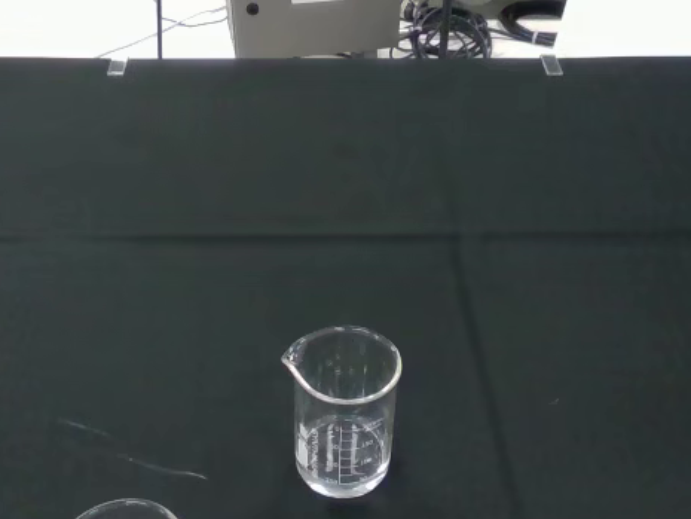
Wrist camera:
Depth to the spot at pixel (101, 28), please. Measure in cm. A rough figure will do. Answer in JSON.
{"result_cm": 257}

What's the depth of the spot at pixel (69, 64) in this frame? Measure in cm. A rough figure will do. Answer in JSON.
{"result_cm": 104}

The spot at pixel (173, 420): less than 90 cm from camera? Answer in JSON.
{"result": true}

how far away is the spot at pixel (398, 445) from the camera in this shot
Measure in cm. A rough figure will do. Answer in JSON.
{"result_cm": 63}

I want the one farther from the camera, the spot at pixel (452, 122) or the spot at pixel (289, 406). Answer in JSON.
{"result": "spot at pixel (452, 122)"}

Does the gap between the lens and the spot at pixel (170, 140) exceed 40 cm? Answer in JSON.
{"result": true}

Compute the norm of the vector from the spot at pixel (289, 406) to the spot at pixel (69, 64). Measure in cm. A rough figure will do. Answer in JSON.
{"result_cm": 57}

